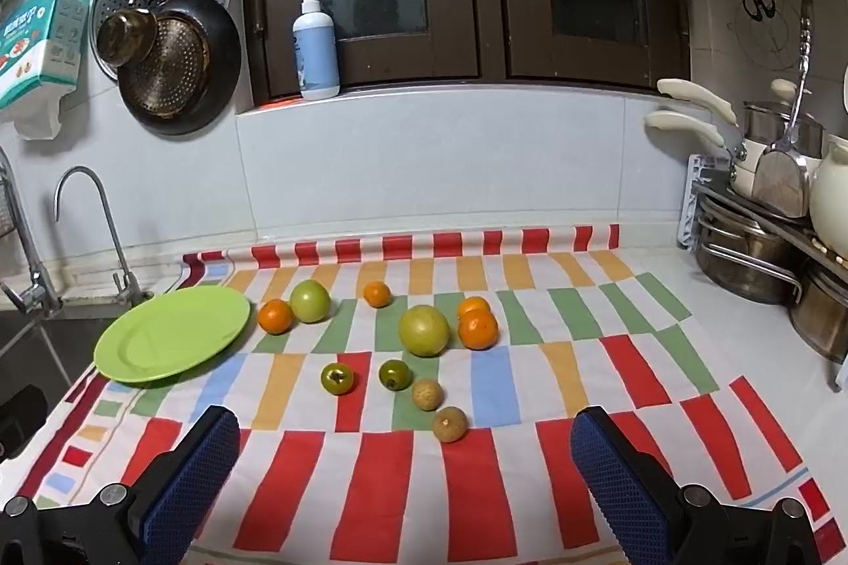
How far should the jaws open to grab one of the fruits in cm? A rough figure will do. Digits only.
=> 5
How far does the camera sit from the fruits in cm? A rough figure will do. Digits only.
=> 38
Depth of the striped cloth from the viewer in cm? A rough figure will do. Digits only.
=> 26
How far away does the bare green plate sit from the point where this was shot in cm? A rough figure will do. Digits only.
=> 45
